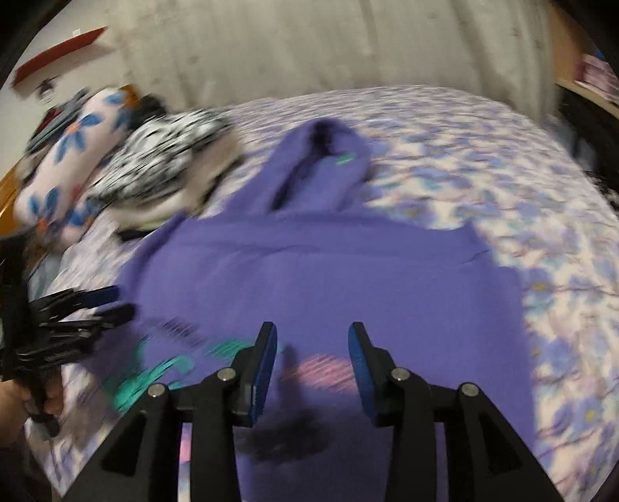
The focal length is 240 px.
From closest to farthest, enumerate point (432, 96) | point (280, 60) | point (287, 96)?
point (432, 96)
point (280, 60)
point (287, 96)

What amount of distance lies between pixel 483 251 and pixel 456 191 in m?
0.131

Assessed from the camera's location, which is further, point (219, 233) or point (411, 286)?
point (219, 233)

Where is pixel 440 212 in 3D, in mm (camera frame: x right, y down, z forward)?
(169, -51, 277)

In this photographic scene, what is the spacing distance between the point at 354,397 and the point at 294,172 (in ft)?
1.018

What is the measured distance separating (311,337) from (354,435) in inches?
3.35

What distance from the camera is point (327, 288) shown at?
0.708ft

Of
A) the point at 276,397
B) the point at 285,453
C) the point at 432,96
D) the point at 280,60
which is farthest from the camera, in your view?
the point at 280,60

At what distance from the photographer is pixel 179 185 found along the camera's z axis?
357 mm

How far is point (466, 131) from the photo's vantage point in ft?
1.384

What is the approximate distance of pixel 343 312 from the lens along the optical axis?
0.195 metres

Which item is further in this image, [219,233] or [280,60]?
[280,60]

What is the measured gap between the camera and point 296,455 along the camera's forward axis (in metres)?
0.116

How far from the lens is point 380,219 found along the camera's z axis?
258mm

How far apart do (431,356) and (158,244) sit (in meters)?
0.382

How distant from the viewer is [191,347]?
194mm

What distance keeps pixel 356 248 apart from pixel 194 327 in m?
0.183

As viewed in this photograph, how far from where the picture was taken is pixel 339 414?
5.23 inches

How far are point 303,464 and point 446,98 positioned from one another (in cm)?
97.8

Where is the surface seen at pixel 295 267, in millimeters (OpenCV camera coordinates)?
(-14, 17, 245)

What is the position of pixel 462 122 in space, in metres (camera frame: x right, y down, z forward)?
(0.386, -0.334, 0.456)

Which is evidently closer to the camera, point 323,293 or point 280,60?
point 323,293

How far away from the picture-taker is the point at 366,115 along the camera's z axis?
1.804ft
